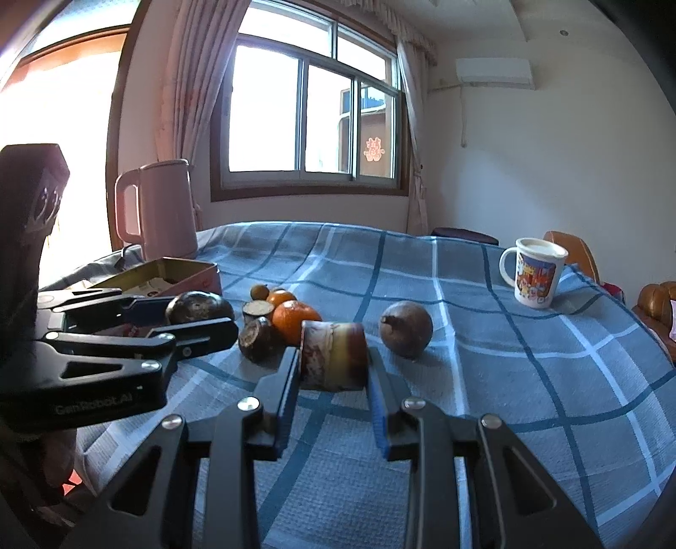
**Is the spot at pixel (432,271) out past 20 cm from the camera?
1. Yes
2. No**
1.

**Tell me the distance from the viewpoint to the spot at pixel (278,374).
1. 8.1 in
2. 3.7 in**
2.

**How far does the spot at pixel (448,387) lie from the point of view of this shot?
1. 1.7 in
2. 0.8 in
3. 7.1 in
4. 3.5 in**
3.

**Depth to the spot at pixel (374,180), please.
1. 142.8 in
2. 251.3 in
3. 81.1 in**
3.

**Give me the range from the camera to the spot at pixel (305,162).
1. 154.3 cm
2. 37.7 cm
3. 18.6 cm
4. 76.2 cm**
1.

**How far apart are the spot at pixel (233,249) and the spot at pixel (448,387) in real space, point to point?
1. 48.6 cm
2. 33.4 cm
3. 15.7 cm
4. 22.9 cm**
1.

